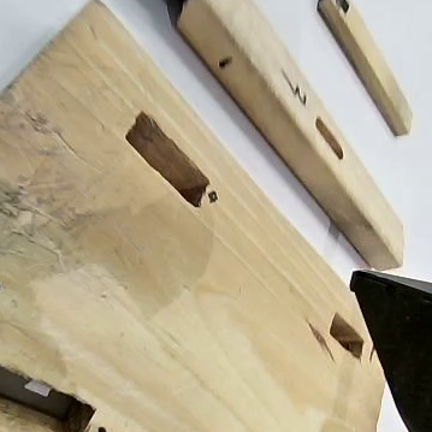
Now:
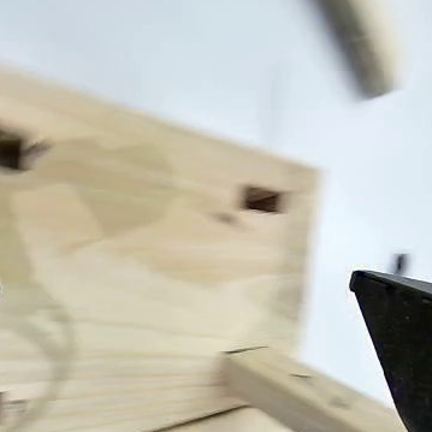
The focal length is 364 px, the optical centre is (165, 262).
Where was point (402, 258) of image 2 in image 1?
out of view
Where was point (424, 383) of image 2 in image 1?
on the gripper
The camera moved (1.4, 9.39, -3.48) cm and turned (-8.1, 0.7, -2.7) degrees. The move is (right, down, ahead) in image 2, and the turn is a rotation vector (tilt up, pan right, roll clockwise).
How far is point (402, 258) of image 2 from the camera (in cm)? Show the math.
Same point in image 1: out of view, so can't triangulate
Depth by eye ≈ 36.9 cm
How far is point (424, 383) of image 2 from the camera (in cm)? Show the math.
Same point in image 1: it moves with the camera, so can't triangulate
Depth by eye ≈ 7.2 cm
